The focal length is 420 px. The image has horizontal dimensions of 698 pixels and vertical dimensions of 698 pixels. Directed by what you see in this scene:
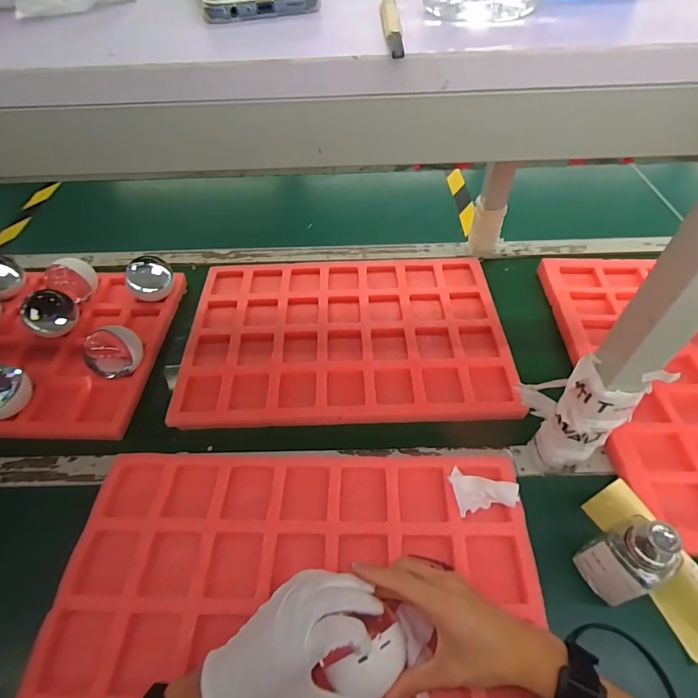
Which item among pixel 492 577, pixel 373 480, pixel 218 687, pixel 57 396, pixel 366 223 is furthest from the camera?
pixel 366 223

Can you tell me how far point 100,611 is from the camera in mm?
419

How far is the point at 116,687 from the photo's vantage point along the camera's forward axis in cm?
38.2

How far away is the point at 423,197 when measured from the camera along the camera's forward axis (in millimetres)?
999

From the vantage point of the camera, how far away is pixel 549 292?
2.346 ft

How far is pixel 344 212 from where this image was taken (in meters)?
1.032

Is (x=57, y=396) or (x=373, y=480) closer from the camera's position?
(x=373, y=480)

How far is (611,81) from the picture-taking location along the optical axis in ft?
0.749

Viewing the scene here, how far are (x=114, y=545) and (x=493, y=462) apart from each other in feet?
1.431

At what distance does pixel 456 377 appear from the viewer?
601mm

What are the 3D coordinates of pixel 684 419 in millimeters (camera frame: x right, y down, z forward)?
(432, 91, 541)

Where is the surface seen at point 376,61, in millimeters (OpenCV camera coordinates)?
(14, -149, 217)

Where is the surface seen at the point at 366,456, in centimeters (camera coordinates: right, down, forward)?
(2.2, 13.5, 52.8)

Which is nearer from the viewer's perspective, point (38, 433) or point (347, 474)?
point (347, 474)

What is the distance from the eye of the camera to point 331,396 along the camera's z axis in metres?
0.585

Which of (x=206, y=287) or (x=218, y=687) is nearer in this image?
(x=218, y=687)

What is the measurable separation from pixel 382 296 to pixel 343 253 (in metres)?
0.152

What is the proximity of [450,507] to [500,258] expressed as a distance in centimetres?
52.3

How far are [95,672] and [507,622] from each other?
376 millimetres

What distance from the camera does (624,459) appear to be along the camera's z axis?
50.9cm

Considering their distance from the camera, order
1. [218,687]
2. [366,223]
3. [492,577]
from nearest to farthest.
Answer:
1. [218,687]
2. [492,577]
3. [366,223]

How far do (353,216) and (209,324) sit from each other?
513mm

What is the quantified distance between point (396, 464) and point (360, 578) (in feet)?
0.524
